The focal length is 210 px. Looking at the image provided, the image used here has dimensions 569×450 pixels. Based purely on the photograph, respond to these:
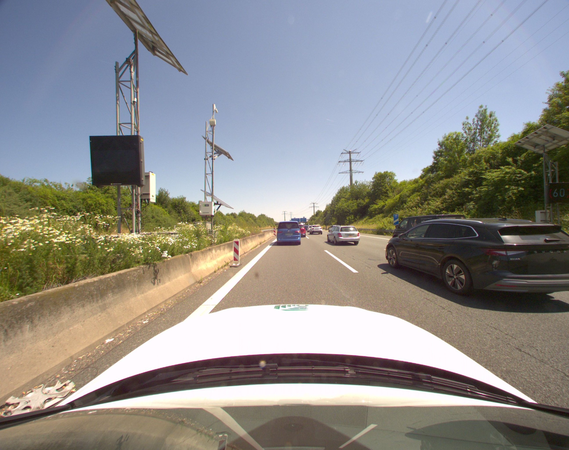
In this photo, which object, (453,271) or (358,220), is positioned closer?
(453,271)

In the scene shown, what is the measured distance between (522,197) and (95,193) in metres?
48.2

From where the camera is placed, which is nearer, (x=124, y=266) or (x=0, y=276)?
(x=0, y=276)

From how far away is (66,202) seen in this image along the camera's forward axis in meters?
26.9

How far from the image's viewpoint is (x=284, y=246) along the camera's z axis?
50.7ft

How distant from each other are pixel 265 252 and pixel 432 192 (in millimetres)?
26740

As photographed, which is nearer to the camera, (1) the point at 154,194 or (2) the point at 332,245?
(1) the point at 154,194

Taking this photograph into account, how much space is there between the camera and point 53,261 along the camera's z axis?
3.04 m

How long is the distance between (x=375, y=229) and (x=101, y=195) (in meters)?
40.5

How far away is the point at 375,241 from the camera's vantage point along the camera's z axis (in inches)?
715

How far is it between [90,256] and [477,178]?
2880 centimetres

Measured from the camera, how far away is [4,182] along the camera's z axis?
21.9m

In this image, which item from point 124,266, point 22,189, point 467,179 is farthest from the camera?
point 22,189

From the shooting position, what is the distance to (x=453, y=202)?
21.9 meters

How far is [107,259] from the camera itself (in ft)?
11.8

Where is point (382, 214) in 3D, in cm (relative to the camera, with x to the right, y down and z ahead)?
(1838, -187, 4181)

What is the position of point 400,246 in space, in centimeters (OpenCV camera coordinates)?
(356, 72, 678)

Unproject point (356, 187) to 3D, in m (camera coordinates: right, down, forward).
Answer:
(20.91, -11.02, 65.51)

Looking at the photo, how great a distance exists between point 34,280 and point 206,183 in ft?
25.0

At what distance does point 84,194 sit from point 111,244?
118 ft

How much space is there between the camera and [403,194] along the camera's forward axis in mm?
35507

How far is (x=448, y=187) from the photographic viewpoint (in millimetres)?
25744

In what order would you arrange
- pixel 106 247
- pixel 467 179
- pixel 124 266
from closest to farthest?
pixel 106 247
pixel 124 266
pixel 467 179
